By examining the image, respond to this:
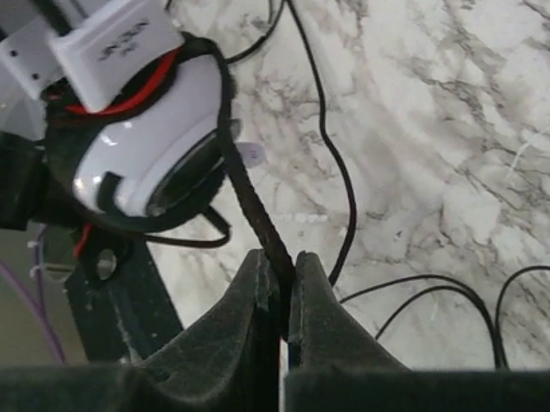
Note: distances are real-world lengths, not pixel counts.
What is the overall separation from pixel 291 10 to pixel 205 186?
0.869 ft

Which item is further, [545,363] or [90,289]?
[90,289]

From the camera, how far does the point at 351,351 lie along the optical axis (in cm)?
8.2

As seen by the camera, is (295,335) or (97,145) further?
(97,145)

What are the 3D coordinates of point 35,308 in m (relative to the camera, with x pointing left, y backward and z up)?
(0.268, -0.670, -0.114)

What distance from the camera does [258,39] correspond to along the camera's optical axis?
0.520 m

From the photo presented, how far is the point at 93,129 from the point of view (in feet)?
0.843

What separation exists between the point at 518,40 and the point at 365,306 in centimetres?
20.5

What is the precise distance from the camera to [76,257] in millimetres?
637

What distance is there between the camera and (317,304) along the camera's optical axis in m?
0.103

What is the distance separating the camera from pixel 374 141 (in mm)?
424

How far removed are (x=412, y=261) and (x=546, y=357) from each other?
10.2cm

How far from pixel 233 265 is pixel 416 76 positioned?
215 millimetres

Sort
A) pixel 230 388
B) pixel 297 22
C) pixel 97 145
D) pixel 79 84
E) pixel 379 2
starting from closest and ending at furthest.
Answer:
pixel 230 388 < pixel 79 84 < pixel 97 145 < pixel 379 2 < pixel 297 22

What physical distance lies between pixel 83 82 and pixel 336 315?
165 mm

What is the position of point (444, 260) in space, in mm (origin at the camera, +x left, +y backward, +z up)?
(-111, -373, -35)

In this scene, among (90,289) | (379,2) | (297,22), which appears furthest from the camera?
(90,289)

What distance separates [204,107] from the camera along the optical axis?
0.268 meters

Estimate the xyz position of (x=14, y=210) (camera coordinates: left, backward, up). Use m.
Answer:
(0.240, -0.549, -0.004)

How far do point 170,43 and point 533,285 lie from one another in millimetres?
244

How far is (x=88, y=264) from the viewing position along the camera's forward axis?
620mm

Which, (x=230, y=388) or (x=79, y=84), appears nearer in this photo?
(x=230, y=388)

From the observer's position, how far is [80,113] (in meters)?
0.260
